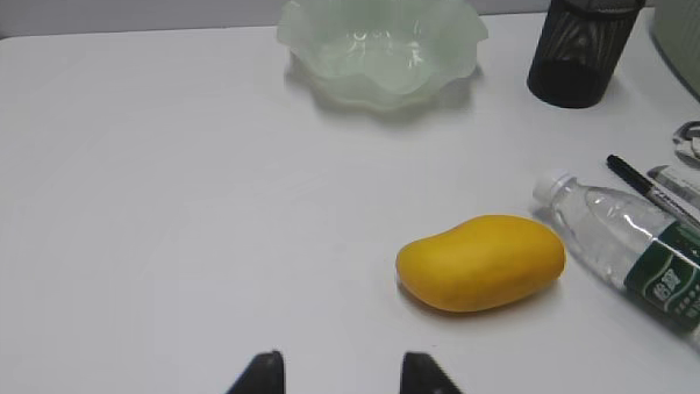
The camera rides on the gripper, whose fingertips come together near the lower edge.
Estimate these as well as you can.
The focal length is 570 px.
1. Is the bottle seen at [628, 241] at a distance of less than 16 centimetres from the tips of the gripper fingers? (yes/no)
No.
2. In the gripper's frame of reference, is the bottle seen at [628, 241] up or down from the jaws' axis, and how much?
7.5 centimetres down.
